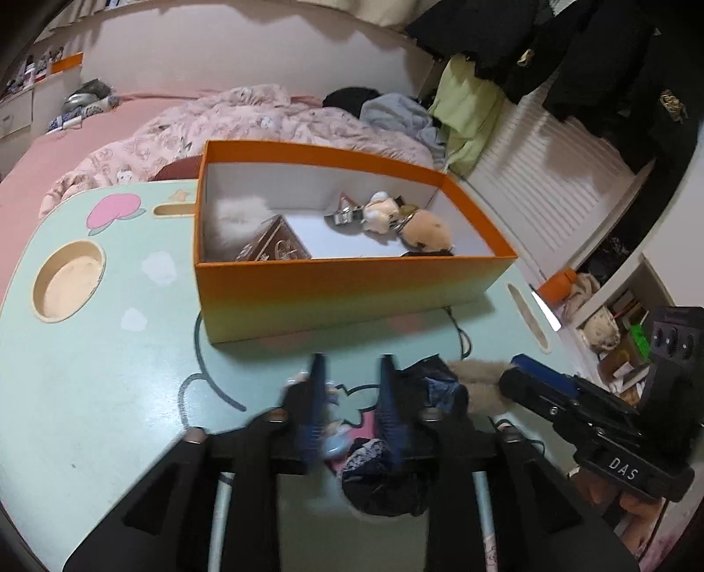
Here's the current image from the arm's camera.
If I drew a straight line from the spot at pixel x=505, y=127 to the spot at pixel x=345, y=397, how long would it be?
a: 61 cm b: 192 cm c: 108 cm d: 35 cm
c: 108 cm

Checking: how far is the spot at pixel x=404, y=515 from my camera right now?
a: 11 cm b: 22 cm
a: 11 cm

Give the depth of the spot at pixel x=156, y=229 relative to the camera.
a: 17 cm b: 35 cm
a: 17 cm

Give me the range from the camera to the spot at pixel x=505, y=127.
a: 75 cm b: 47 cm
a: 75 cm

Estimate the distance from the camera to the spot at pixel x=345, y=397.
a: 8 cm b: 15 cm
b: 15 cm

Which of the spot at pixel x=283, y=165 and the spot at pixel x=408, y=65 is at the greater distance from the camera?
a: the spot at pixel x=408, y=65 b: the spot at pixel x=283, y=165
a: the spot at pixel x=408, y=65

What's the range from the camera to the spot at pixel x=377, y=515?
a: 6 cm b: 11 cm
b: 11 cm

